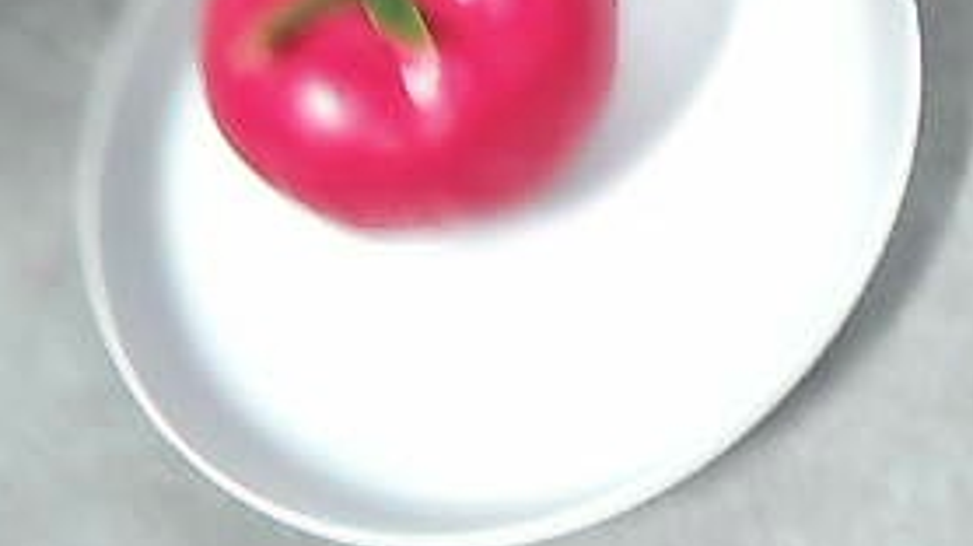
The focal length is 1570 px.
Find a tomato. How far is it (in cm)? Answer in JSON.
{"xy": [407, 15], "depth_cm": 29.0}
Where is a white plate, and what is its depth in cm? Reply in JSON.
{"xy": [519, 376], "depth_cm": 32.5}
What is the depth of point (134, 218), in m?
0.359
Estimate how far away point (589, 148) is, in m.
0.336
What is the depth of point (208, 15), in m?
0.311
